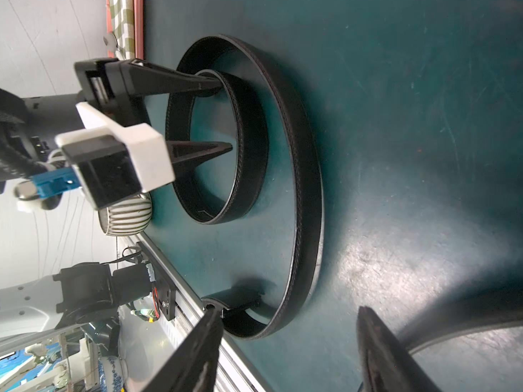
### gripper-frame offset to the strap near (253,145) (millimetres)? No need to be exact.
26 mm to the left, 21 mm up, 160 mm forward

